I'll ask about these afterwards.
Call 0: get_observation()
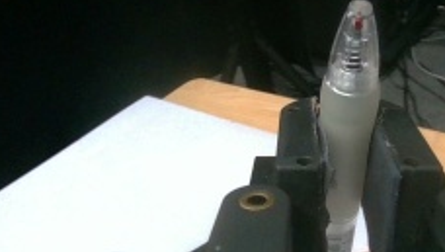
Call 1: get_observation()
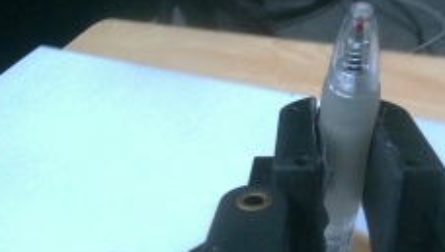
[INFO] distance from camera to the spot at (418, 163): 3 in
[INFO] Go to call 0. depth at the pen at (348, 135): 3 in
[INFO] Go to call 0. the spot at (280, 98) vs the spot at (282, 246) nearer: the spot at (282, 246)
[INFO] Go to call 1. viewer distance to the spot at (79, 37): 25 in
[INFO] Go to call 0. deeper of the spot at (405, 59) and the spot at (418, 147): the spot at (405, 59)
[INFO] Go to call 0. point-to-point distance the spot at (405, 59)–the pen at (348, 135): 73 in
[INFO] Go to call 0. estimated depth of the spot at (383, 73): 66 in
